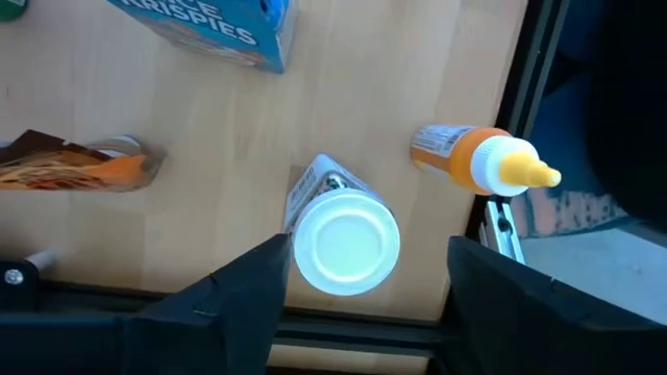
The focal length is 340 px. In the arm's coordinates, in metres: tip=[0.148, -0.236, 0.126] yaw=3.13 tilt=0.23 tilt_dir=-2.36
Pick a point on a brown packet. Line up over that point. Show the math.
Brown packet: pixel (72, 171)
Spot straight below the gripper: (349, 224)
Error right in the picture ~ -0.114 m
Error up in the picture ~ 0.022 m
Picture right, in the arm's axes = (cos(yaw), sin(yaw)) = (cos(3.13), sin(3.13)) = (-1.000, 0.012)
Picture up, in the arm's axes = (-sin(yaw), cos(yaw)) = (-0.012, -1.000)
Move = error right * picture right + error up * picture up = -0.114 * (-1.000, 0.012) + 0.022 * (-0.012, -1.000) = (0.114, -0.023) m
New position = tip + move = (0.148, -0.236) + (0.114, -0.023) = (0.262, -0.259) m
Length of the move = sqrt(0.114**2 + (-0.023)**2) = 0.116 m
Lined up before moving (within 0.02 m)? 0.116 >= 0.02, so no
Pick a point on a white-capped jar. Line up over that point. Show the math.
White-capped jar: pixel (344, 242)
Spot straight below the gripper: (349, 224)
Error right in the picture ~ -0.002 m
Error up in the picture ~ -0.007 m
Picture right, in the arm's axes = (cos(yaw), sin(yaw)) = (cos(3.13), sin(3.13)) = (-1.000, 0.012)
Picture up, in the arm's axes = (-sin(yaw), cos(yaw)) = (-0.012, -1.000)
Move = error right * picture right + error up * picture up = -0.002 * (-1.000, 0.012) + (-0.007) * (-0.012, -1.000) = (0.002, 0.007) m
New position = tip + move = (0.148, -0.236) + (0.002, 0.007) = (0.150, -0.229) m
Length of the move = sqrt(0.002**2 + 0.007**2) = 0.007 m
Lined up before moving (within 0.02 m)? 0.007 < 0.02, so yes
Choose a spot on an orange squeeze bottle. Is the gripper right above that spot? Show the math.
Orange squeeze bottle: pixel (474, 166)
Spot straight below the gripper: (349, 224)
Error right in the picture ~ 0.065 m
Error up in the picture ~ 0.021 m
Picture right, in the arm's axes = (cos(yaw), sin(yaw)) = (cos(3.13), sin(3.13)) = (-1.000, 0.012)
Picture up, in the arm's axes = (-sin(yaw), cos(yaw)) = (-0.012, -1.000)
Move = error right * picture right + error up * picture up = 0.065 * (-1.000, 0.012) + 0.021 * (-0.012, -1.000) = (-0.065, -0.020) m
New position = tip + move = (0.148, -0.236) + (-0.065, -0.020) = (0.083, -0.256) m
Length of the move = sqrt((-0.065)**2 + (-0.020)**2) = 0.068 m
Lined up (within 0.02 m)? 0.068 >= 0.02, so no
